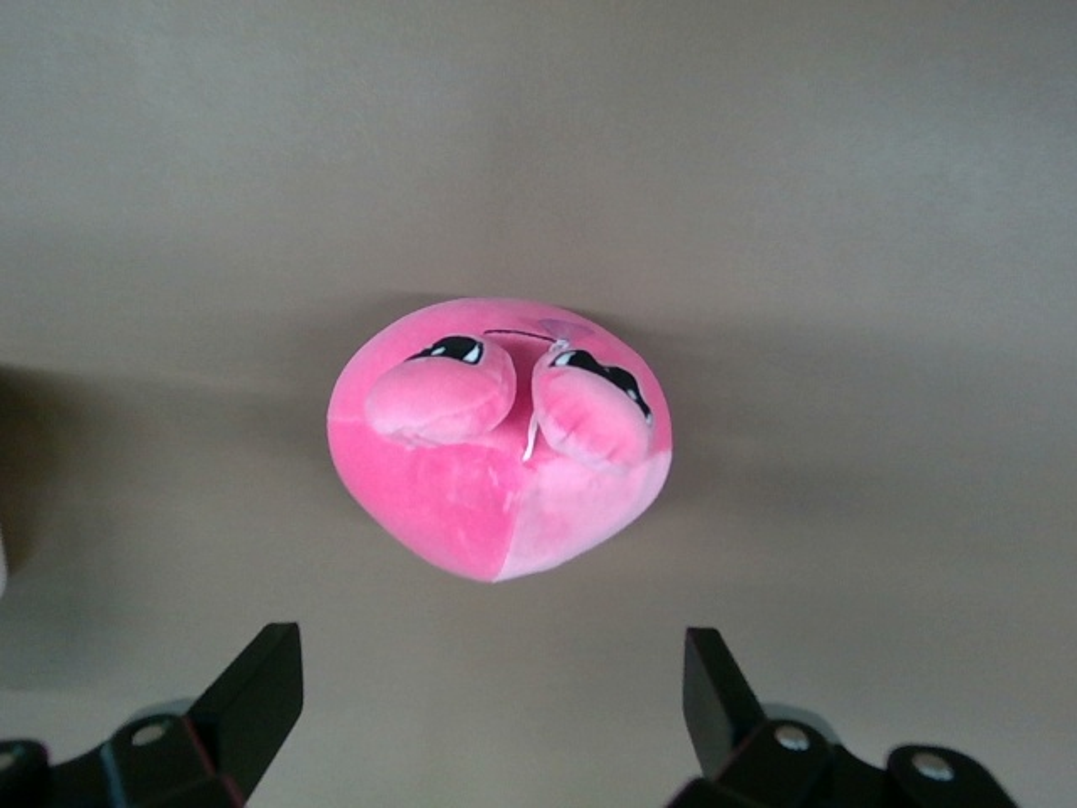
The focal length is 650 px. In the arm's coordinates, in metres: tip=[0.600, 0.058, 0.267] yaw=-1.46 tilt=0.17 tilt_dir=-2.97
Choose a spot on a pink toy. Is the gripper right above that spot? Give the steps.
Pink toy: at (465, 470)
Spot straight below the gripper: (511, 463)
Offset right in the picture ≈ -0.021 m
Offset up in the picture ≈ -0.005 m
Picture right, in the arm's axes = (cos(yaw), sin(yaw)) = (cos(-1.46), sin(-1.46)) = (0.111, -0.994)
Picture up, in the arm's axes = (-sin(yaw), cos(yaw)) = (0.994, 0.111)
Move = offset right × picture right + offset up × picture up = -0.021 × (0.111, -0.994) + (-0.005) × (0.994, 0.111) = (-0.007, 0.020) m
New position = tip + move = (0.600, 0.058) + (-0.007, 0.020) = (0.593, 0.078) m
Distance to move = √((-0.007)² + 0.020²) = 0.021 m
Lined up (within 0.02 m)? 0.021 ≥ 0.02, so no
